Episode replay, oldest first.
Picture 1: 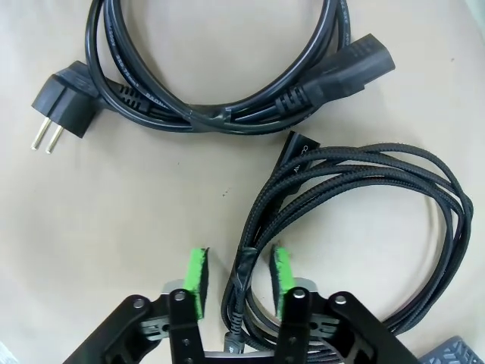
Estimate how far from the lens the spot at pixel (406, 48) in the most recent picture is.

The camera is 13 centimetres from the spot at pixel (406, 48) in the most recent picture.

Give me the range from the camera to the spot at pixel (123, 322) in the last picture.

8 centimetres.

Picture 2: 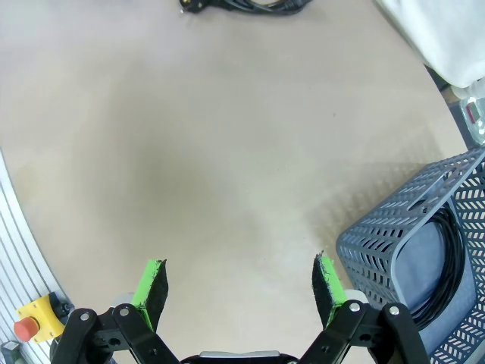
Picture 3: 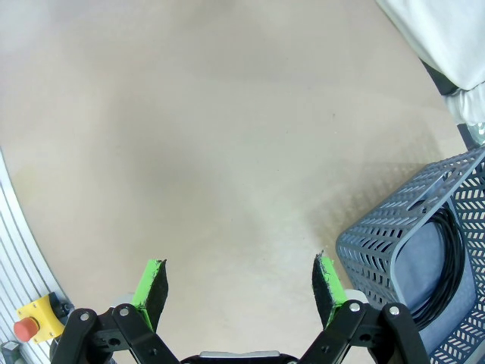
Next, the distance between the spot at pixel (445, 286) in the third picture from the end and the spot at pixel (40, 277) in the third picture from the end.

Looks like 32 centimetres.

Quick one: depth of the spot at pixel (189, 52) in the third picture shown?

The camera is 30 centimetres from the spot at pixel (189, 52) in the third picture shown.

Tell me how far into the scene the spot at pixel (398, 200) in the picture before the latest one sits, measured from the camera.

Maybe 28 centimetres.

